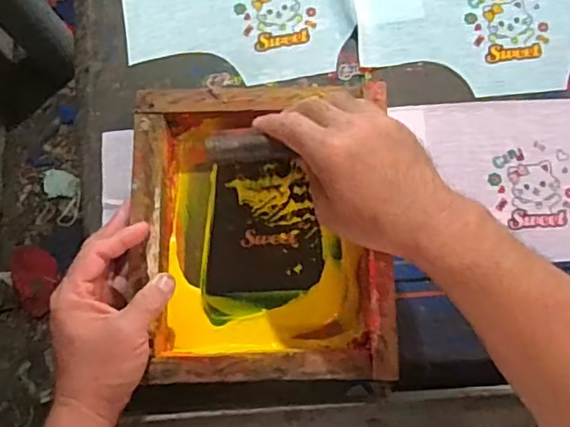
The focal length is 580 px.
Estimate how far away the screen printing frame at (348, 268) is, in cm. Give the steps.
Opposite edges: (261, 87), (261, 380)
Actual span: about 26.2 cm
Apparent span = 380 - 87 = 293 px
Depth = focal length * actual span / apparent span = 580 * 26.2 / 293 = 51.9 cm
